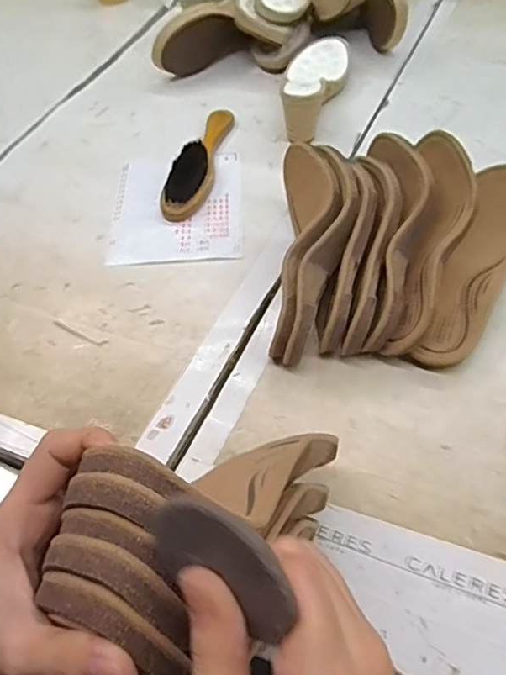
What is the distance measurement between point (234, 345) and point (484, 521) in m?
0.25

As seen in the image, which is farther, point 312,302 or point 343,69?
point 343,69

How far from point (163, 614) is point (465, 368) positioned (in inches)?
14.86

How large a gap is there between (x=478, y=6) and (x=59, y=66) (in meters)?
0.67

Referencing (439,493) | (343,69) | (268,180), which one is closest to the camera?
(439,493)

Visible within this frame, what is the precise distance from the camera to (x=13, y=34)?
3.393ft

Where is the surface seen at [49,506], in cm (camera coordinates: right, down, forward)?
(-8.8, 7.3, 23.1)

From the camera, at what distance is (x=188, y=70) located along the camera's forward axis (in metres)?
0.89

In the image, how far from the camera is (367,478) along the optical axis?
426 mm

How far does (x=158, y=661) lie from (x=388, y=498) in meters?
0.26

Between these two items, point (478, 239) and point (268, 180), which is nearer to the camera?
point (478, 239)

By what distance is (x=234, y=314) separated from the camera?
1.805ft

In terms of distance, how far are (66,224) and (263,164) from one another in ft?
0.82

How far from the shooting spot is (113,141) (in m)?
0.79

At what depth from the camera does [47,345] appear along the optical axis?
534mm

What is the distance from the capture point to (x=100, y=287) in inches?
22.99

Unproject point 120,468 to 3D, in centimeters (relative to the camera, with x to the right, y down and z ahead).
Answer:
(-5.0, 4.9, 20.4)

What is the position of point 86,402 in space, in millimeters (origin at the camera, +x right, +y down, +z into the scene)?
(-147, 57, 486)

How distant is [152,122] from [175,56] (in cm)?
11.8

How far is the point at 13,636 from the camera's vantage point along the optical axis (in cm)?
19.7

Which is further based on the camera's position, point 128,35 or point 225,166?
point 128,35

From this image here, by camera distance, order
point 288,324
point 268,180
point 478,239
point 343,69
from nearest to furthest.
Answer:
point 288,324 < point 478,239 < point 268,180 < point 343,69

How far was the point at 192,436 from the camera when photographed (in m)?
0.46
